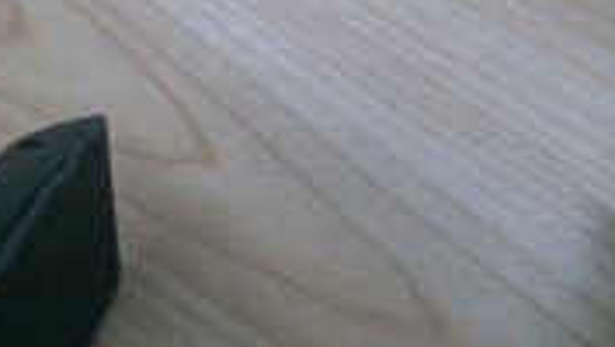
Depth of the point at column 248, row 130 from the viewer?
[A] 74 millimetres
[B] 122 millimetres
Answer: [B] 122 millimetres
Of the two, the point at column 165, row 171 and the point at column 29, row 161, which one is farther back?
[A] the point at column 29, row 161
[B] the point at column 165, row 171
Answer: [B] the point at column 165, row 171
Which is nearer in depth, the point at column 279, row 251 or the point at column 74, row 182?
[A] the point at column 74, row 182
[B] the point at column 279, row 251
Answer: [A] the point at column 74, row 182
How far is the point at column 401, row 32 from me, looking through this camera?
[A] 32 millimetres
[B] 130 millimetres
[C] 51 millimetres
[D] 81 millimetres
Answer: [B] 130 millimetres
What distance separates the point at column 321, row 244 from the camera?
[A] 114 millimetres
[B] 610 millimetres
[C] 349 millimetres
[D] 199 millimetres
Answer: [A] 114 millimetres
So how far is the point at column 165, row 171 from the point at column 279, row 251?
[A] 39 millimetres
[B] 22 millimetres
Answer: [B] 22 millimetres
